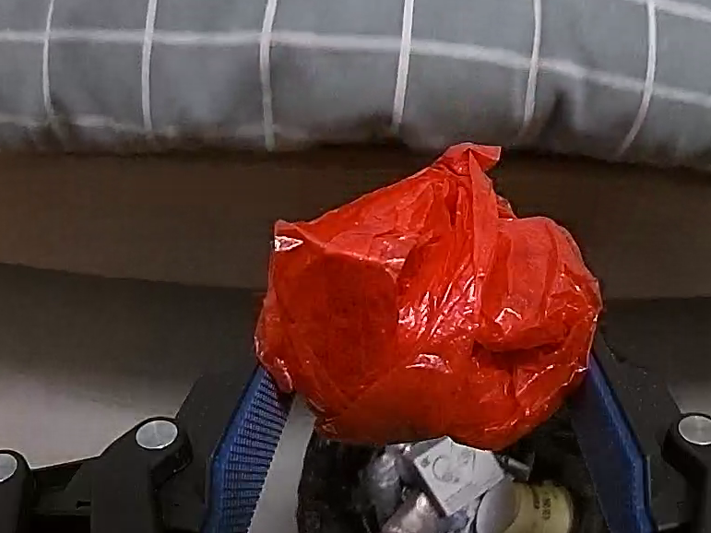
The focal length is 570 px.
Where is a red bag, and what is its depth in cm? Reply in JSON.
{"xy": [421, 310], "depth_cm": 9.1}
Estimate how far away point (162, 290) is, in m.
0.635
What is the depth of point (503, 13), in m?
0.200
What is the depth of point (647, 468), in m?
0.067
